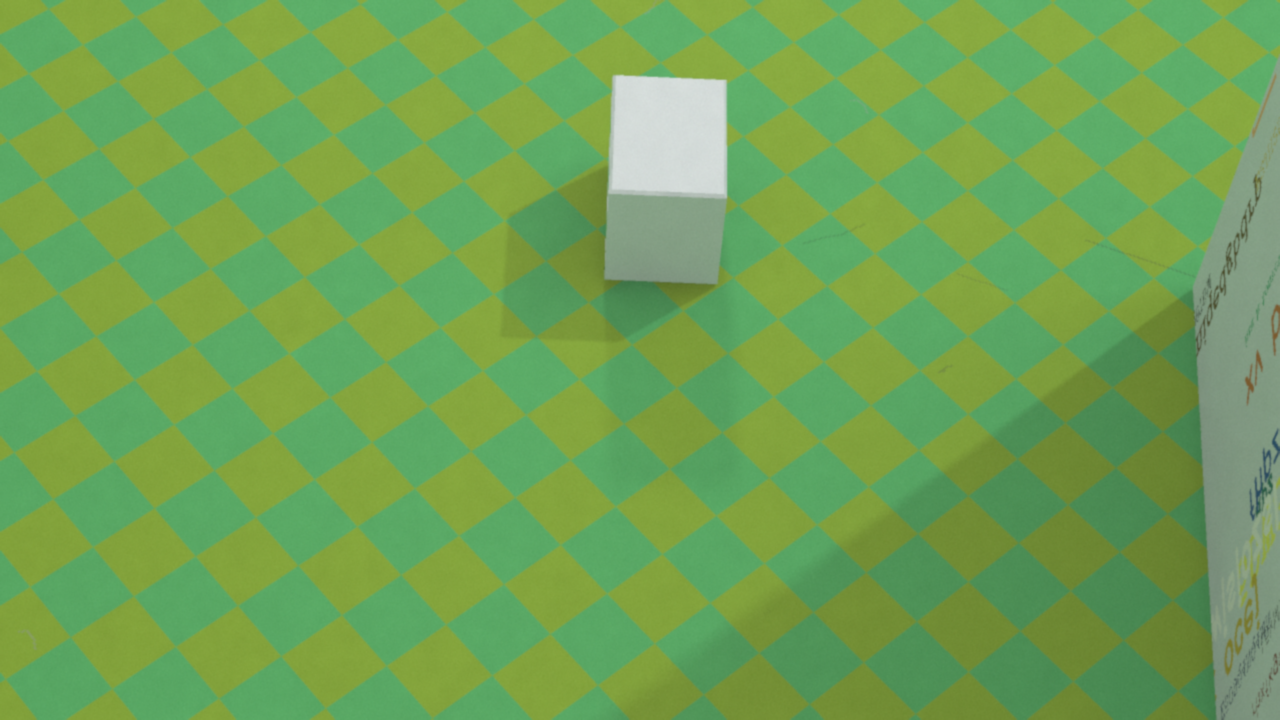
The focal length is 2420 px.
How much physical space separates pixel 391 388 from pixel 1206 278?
23.4 cm

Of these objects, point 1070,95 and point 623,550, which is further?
point 1070,95

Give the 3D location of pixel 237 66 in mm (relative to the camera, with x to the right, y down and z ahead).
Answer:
(-124, -91, 745)

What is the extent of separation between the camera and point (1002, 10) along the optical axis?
77.3cm

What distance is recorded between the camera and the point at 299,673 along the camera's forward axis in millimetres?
623

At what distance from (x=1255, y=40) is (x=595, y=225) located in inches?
8.88

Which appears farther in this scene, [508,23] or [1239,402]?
[508,23]

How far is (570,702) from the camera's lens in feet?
2.038

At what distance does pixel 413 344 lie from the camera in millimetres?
686

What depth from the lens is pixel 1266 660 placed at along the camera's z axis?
22.84 inches

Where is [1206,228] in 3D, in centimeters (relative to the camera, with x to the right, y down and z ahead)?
(17.0, -3.9, 72.3)

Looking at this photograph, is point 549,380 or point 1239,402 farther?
point 549,380

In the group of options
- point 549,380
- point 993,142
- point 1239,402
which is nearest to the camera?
point 1239,402

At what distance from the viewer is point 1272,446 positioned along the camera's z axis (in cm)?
59.5

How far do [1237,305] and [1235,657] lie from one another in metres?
0.098

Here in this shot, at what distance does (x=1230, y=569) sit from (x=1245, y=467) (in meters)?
0.027

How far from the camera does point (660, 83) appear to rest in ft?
2.276

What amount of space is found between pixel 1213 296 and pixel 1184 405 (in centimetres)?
3.2

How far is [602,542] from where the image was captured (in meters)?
0.650

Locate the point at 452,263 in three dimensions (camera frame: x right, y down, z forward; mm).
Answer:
(-55, -28, 703)

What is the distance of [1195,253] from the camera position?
2.354 ft

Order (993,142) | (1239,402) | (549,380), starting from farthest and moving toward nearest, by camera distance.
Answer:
(993,142) > (549,380) > (1239,402)

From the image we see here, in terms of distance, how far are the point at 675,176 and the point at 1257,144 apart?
0.517ft
